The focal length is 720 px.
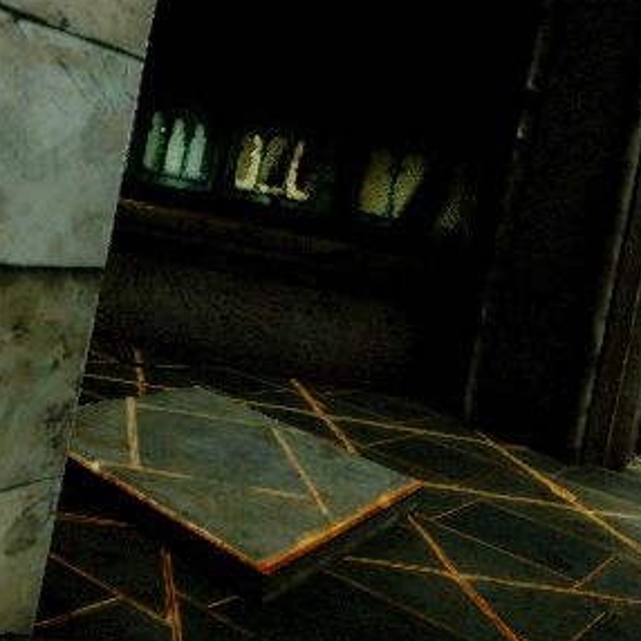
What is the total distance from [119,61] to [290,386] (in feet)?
11.1

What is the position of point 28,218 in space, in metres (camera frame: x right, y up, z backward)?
(-0.38, 0.13, -0.87)

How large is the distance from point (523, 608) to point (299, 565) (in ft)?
2.36

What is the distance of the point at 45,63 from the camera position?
82 centimetres

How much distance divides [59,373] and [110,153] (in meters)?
0.32

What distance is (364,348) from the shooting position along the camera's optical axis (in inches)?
187

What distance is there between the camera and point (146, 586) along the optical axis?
1.95 meters

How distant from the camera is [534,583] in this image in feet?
8.70

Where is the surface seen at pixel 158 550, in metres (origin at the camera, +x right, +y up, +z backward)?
(-0.48, -0.63, -2.13)

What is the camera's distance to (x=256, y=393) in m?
3.94

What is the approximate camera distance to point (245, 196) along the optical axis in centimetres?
2156

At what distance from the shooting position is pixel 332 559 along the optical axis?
2356 mm

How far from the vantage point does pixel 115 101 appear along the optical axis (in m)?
0.95

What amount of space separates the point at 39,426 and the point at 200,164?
21.4 m

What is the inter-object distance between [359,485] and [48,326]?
1.92m

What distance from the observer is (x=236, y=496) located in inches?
92.5

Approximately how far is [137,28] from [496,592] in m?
2.10

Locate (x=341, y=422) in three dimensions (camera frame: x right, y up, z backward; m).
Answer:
(0.06, -0.47, -3.83)

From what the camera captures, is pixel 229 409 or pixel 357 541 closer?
pixel 357 541
